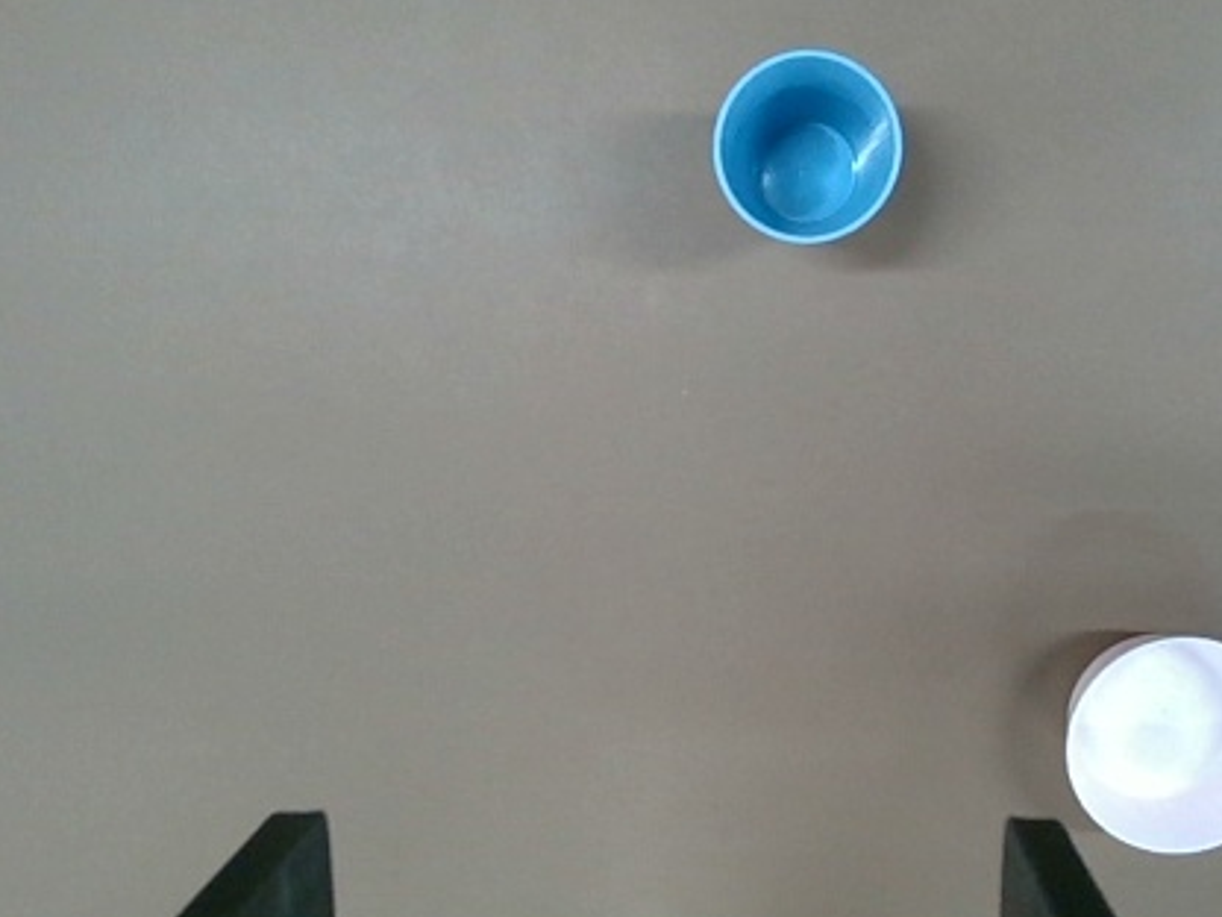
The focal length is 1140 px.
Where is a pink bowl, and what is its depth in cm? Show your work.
Location: (1185, 748)
Edge pixels: (1180, 636), (1180, 853)
Span in the image = 853 - 636 = 217 px
Actual span ≈ 12.2 cm
Distance = focal length × actual span / span in the image = 1140 × 12.2 / 217 = 64.1 cm
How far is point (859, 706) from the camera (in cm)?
64.6
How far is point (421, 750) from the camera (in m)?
0.661
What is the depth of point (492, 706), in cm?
65.5
